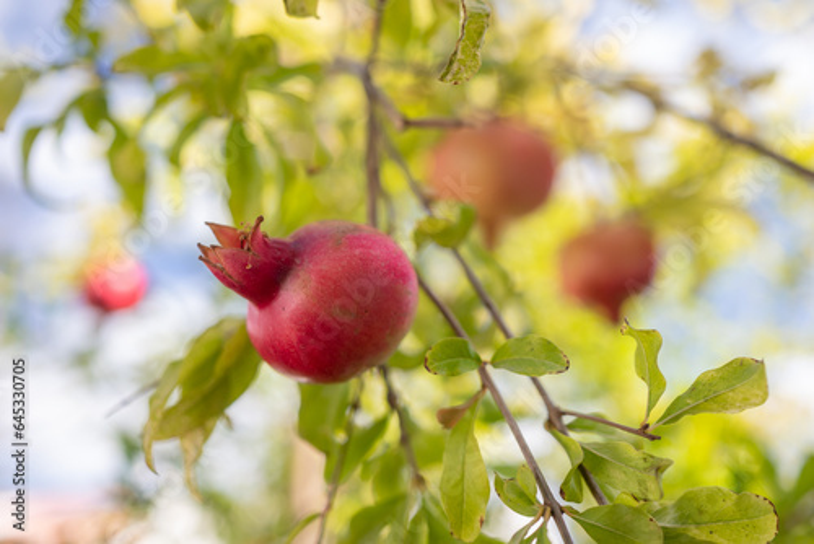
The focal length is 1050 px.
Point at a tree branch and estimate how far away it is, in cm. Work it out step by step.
Location: (402, 429)
Opposite edges: (383, 365), (422, 489)
Apparent span = √((422 - 383)² + (489 - 365)²) = 130 px
Physical span ≈ 6.4 cm
Distance from the camera = focal length · physical span / apparent span = 1050 · 6.4 / 130 = 51.7 cm
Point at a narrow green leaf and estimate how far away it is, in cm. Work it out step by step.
Location: (722, 391)
Opposite edges: (653, 425), (764, 373)
Apparent span = √((764 - 653)² + (425 - 373)²) = 123 px
Physical span ≈ 5.0 cm
Distance from the camera = focal length · physical span / apparent span = 1050 · 5.0 / 123 = 42.7 cm
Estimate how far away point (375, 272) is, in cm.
44.0
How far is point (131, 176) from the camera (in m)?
0.656
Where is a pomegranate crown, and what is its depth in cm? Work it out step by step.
Location: (248, 261)
Opposite edges: (199, 245), (284, 277)
Apparent span = √((284 - 199)² + (277 - 245)²) = 91 px
Physical span ≈ 3.8 cm
Distance from the camera = focal length · physical span / apparent span = 1050 · 3.8 / 91 = 43.8 cm
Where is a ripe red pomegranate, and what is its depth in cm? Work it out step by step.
Location: (318, 295)
Opposite edges: (201, 256), (409, 324)
Apparent span = √((409 - 201)² + (324 - 256)²) = 219 px
Physical span ≈ 9.2 cm
Distance from the camera = focal length · physical span / apparent span = 1050 · 9.2 / 219 = 44.1 cm
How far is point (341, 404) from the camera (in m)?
0.543
